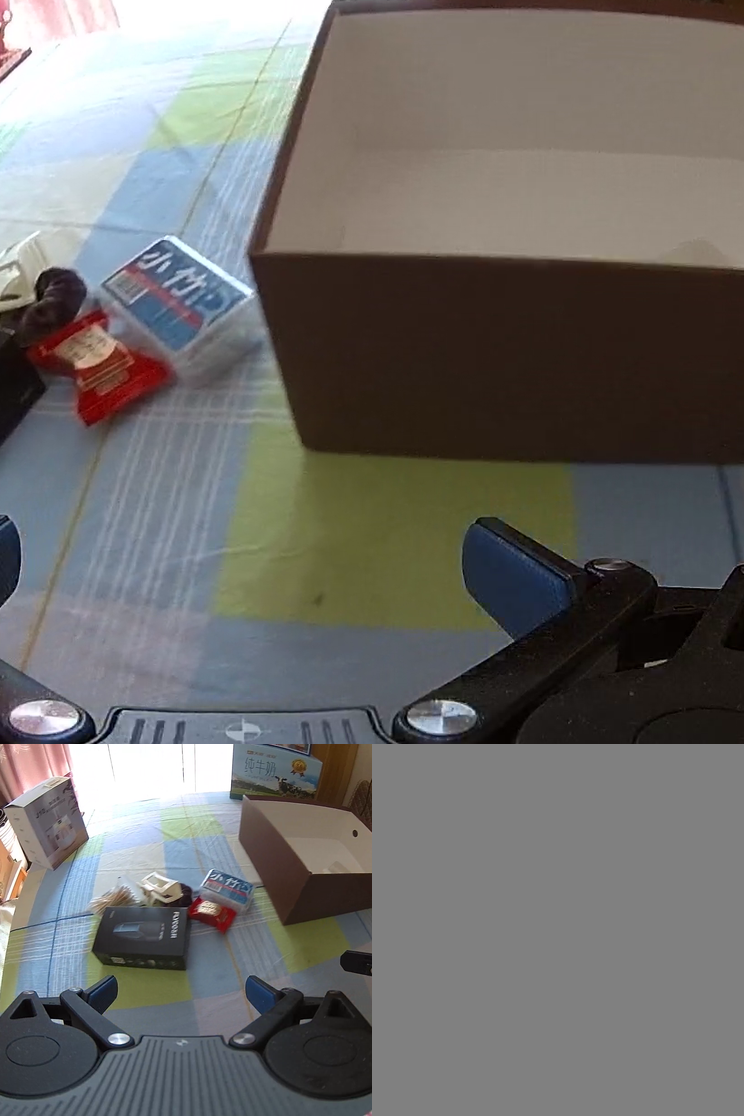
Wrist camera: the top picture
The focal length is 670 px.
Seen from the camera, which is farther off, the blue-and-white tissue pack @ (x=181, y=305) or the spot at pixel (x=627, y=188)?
The spot at pixel (x=627, y=188) is farther.
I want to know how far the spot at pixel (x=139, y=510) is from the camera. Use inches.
Maybe 11.5 in.
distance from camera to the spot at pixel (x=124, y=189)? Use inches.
Somewhere near 18.2 in.
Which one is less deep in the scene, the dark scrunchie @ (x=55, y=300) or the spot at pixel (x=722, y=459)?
The spot at pixel (x=722, y=459) is closer.
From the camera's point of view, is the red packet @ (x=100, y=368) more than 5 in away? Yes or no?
yes
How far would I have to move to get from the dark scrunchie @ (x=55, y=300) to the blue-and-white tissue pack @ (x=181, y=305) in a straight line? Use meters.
I get 0.081 m.
